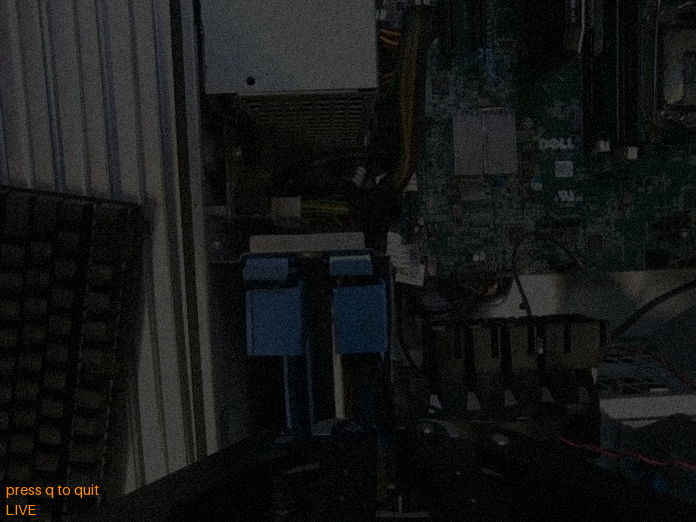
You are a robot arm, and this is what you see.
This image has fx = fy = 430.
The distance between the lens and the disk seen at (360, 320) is 0.169 m.
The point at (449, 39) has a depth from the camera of 0.291 m.
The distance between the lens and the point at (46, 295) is 0.290 m.
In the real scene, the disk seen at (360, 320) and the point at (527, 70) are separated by 0.235 m, point to point.
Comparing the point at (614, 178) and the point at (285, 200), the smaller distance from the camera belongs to the point at (285, 200).
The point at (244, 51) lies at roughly 0.152 m from the camera.
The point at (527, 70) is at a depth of 0.294 m.
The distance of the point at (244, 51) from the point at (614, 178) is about 0.278 m.
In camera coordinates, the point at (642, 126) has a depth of 0.304 m.
